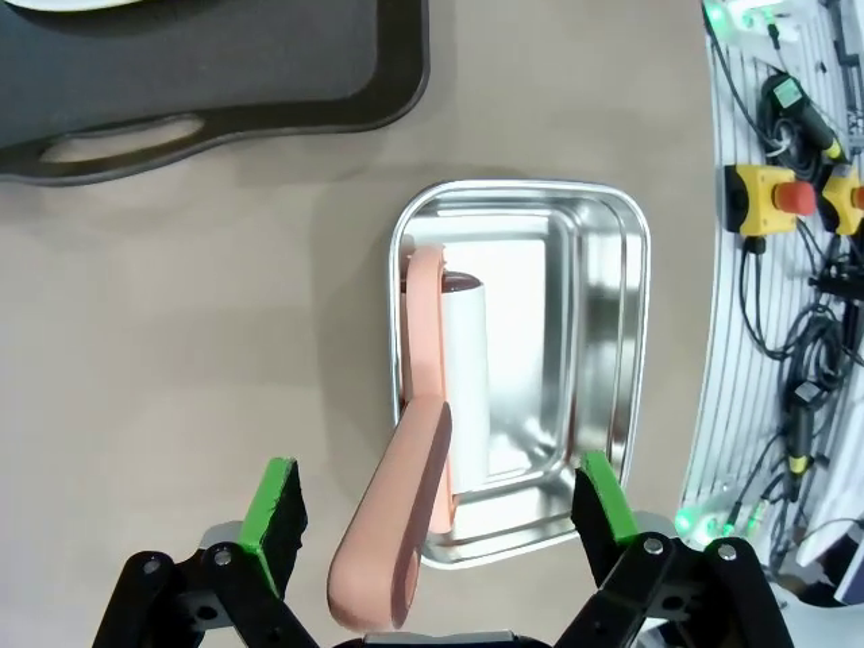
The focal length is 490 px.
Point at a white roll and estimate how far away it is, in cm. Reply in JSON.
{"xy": [463, 300], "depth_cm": 20.8}
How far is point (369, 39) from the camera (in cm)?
21.1
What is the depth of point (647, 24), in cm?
25.4
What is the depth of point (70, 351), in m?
0.203
